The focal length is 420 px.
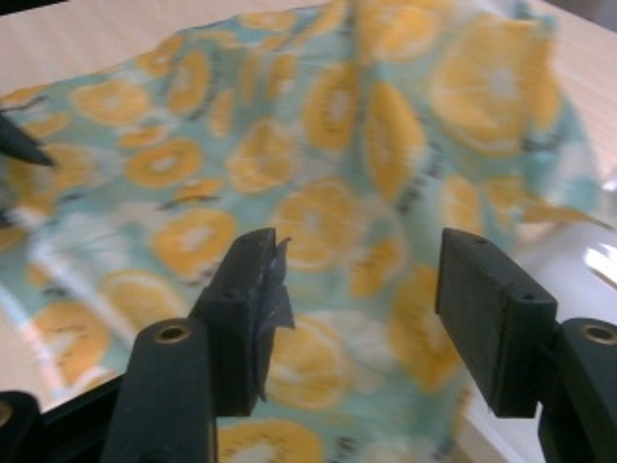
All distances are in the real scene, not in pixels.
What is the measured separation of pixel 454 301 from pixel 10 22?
49.4cm

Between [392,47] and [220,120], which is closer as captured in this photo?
[392,47]

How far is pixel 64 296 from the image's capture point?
22.3cm

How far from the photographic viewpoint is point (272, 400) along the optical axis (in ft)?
0.63

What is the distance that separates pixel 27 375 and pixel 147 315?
0.06 metres

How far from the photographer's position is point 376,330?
0.20m

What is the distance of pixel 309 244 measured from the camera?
0.24 meters

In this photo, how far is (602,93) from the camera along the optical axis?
1.177 ft

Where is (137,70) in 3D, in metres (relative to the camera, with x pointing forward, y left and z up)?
(0.339, 0.137, 0.129)

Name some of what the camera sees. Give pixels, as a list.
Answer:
- cloth (326,124)

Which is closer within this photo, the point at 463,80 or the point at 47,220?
the point at 463,80

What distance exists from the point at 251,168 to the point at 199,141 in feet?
0.15

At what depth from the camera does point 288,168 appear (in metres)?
0.26

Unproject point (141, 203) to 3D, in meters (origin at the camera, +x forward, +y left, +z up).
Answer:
(0.261, 0.103, 0.017)

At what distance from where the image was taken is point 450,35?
20.0 cm

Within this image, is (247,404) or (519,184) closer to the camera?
(247,404)

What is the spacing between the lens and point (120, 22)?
0.41 metres

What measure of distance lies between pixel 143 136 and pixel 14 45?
193mm
